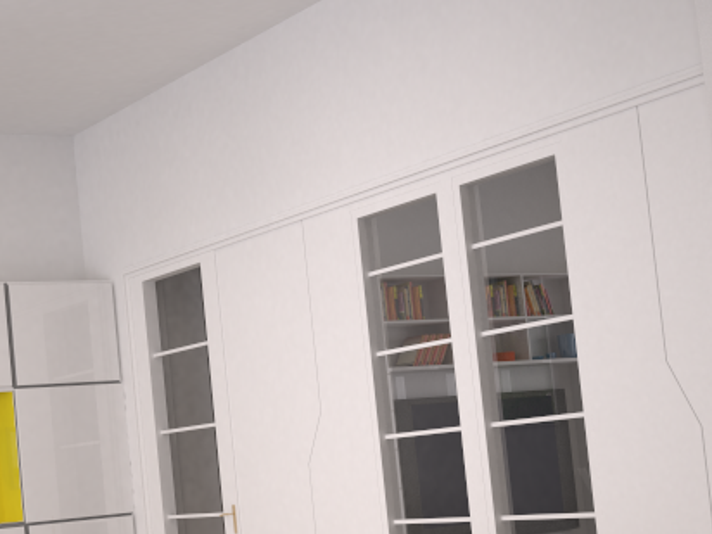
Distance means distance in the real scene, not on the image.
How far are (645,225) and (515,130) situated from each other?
82 centimetres

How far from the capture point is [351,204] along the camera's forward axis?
7.61 metres

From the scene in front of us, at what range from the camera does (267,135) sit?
821 centimetres

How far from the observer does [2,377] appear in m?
9.04

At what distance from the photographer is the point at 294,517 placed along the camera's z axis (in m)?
8.02

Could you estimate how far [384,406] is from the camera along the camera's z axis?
295 inches

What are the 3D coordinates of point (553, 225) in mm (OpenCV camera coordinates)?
(812, -167, 6569)

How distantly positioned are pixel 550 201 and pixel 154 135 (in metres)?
3.30

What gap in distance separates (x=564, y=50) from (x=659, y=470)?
1.74 metres

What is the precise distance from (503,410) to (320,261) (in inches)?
57.4

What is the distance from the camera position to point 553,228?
21.6ft

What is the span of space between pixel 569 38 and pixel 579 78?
0.18 m

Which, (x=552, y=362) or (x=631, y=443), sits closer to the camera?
(x=631, y=443)

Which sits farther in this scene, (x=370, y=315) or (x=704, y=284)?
(x=370, y=315)

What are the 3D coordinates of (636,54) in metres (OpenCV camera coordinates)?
(1.07, -0.81, 6.16)

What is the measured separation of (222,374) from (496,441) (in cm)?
220

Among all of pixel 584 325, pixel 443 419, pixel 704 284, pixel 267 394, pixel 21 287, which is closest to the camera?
pixel 704 284

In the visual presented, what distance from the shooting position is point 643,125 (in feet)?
20.1

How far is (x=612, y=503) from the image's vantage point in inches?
246

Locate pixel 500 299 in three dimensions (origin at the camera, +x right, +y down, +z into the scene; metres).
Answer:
(0.62, 0.15, 6.83)

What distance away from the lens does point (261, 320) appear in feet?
27.1

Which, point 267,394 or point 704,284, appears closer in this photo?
point 704,284

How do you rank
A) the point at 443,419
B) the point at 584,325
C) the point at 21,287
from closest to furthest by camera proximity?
the point at 584,325, the point at 443,419, the point at 21,287
